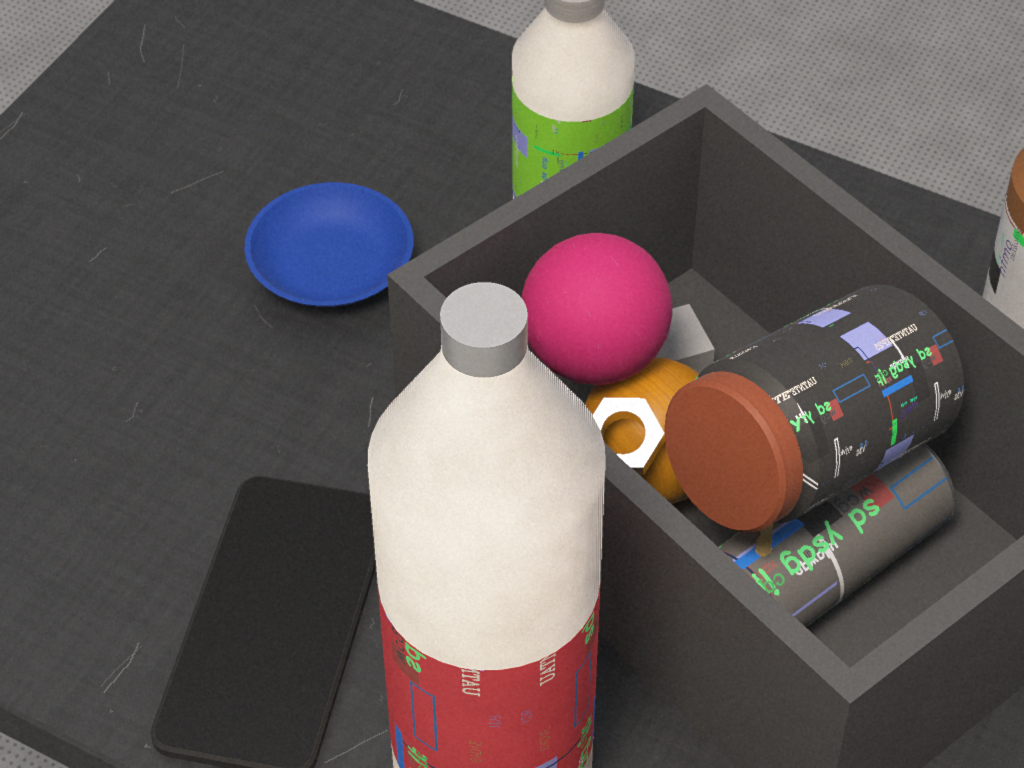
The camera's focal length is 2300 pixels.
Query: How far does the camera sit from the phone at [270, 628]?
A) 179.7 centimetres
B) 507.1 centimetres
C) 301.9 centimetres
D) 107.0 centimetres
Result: D
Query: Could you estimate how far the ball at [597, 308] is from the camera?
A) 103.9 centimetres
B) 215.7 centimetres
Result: A
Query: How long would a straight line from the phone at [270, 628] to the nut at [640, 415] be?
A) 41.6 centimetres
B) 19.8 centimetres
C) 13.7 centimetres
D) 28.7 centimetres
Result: B
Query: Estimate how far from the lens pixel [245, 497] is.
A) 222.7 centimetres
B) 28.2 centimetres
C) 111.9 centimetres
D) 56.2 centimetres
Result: C
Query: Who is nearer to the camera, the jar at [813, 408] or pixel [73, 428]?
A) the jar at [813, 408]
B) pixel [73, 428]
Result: A
